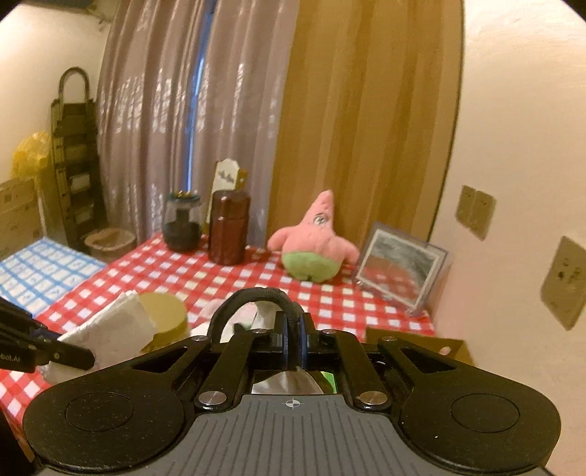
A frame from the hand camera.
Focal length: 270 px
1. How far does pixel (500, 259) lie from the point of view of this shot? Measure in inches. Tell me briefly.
Pixel (500, 259) appears at a camera distance of 14.7 inches.
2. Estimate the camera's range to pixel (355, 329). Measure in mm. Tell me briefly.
Pixel (355, 329) appears at a camera distance of 553 millimeters.
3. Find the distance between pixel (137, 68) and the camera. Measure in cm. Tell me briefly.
The camera sees pixel (137, 68) at a depth of 142.7 centimeters.
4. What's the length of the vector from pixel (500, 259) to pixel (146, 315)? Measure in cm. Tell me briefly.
As the crow flies, pixel (500, 259) to pixel (146, 315) is 51.5 centimeters.
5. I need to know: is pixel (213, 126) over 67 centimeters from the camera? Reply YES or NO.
YES
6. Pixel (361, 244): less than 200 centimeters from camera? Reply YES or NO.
YES
